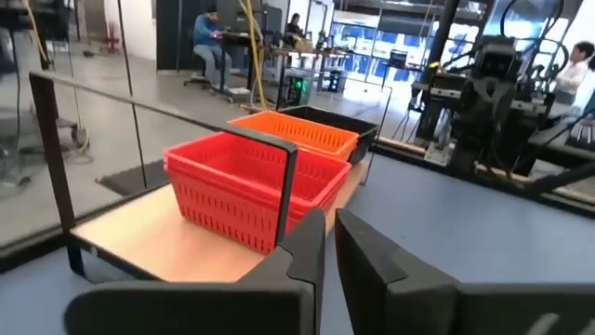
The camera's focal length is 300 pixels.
Q: hey which is nearer the gripper tips, the shelf board seen at (x=143, y=232) or the black basket seen at (x=364, y=140)?
1: the black basket
2: the shelf board
A: 2: the shelf board
Q: I need the distance between the fingertips and the orange basket seen at (x=325, y=140).
1: 49.6 cm
2: 71.4 cm
3: 34.4 cm
A: 3: 34.4 cm
